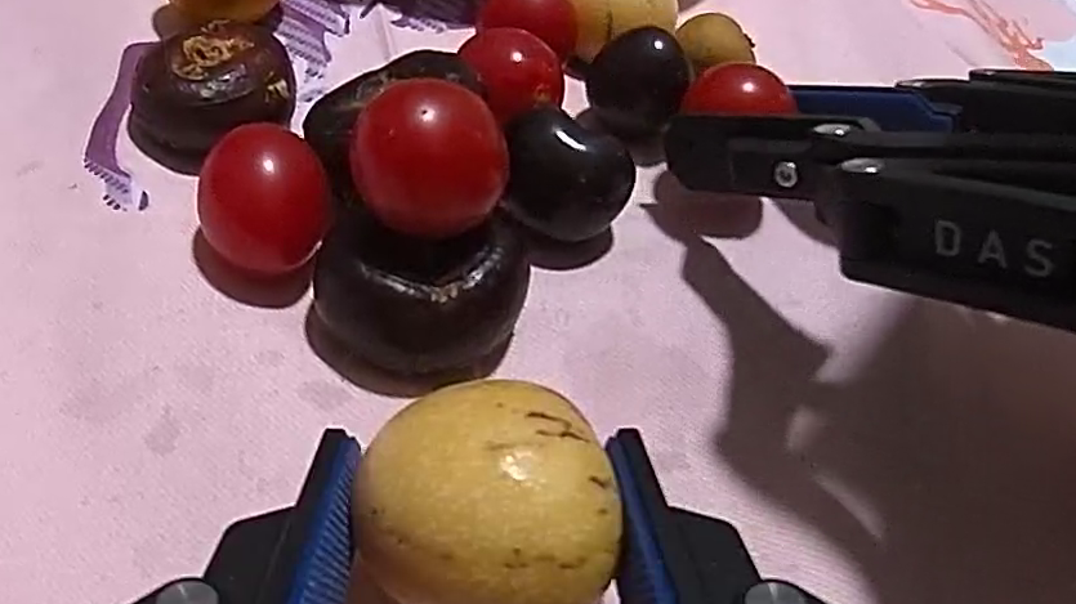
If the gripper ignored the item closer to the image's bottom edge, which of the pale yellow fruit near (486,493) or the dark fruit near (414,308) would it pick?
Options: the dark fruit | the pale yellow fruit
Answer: the dark fruit
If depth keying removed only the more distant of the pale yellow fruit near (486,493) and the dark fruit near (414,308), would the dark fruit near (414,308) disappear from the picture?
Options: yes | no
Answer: yes
